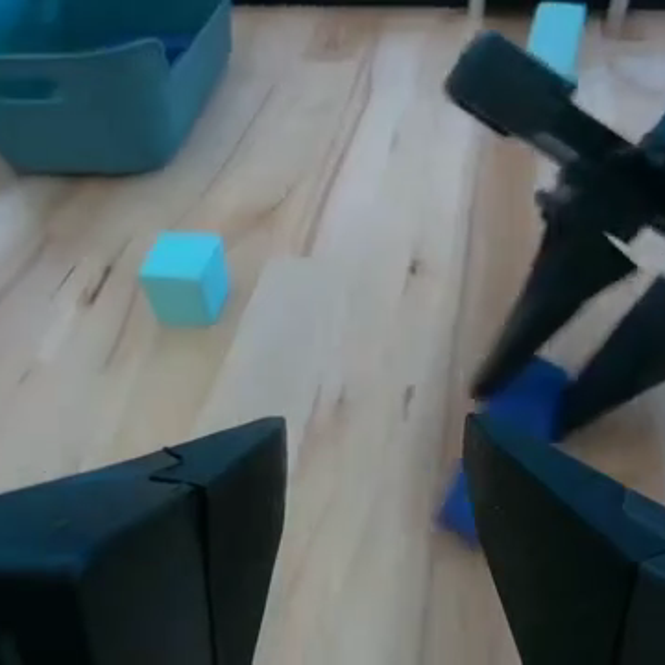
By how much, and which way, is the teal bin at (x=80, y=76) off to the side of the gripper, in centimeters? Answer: Left: 13.3 cm
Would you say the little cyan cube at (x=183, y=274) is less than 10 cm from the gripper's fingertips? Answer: No
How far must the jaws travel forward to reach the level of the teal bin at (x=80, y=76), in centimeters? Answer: 23.4 cm
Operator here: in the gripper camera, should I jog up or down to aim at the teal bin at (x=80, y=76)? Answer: Up
